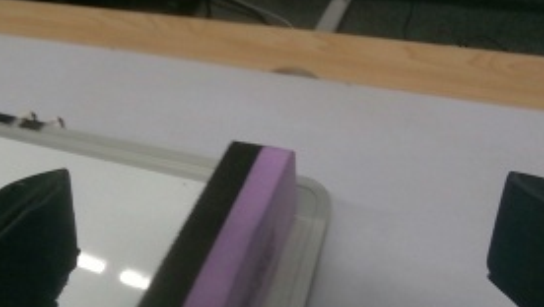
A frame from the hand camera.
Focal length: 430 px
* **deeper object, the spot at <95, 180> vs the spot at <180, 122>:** the spot at <180, 122>
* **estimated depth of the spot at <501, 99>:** 32 cm
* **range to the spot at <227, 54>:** 38 cm
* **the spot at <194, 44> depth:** 39 cm
